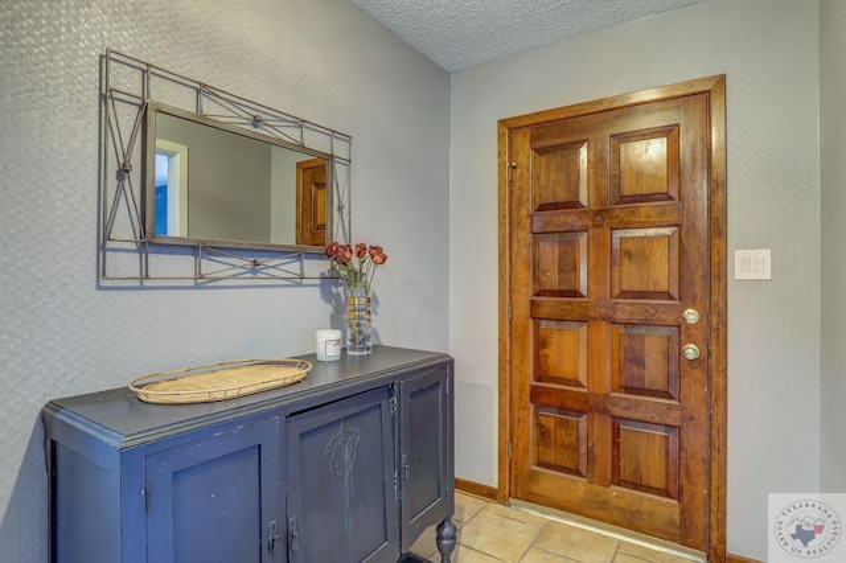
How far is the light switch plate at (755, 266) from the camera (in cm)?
185.0
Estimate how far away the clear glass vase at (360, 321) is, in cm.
175.8
